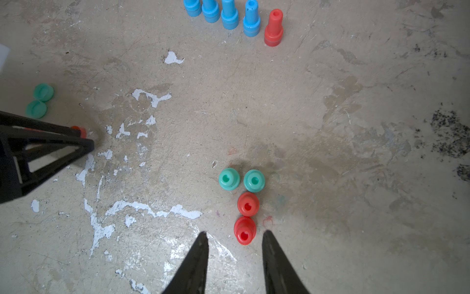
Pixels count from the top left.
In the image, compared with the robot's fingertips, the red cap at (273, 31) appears higher.
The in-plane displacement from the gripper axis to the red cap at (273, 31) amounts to 5.2cm to the right and 11.8cm up.
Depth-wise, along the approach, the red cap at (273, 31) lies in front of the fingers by 20.7cm.
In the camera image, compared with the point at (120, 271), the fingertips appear higher.
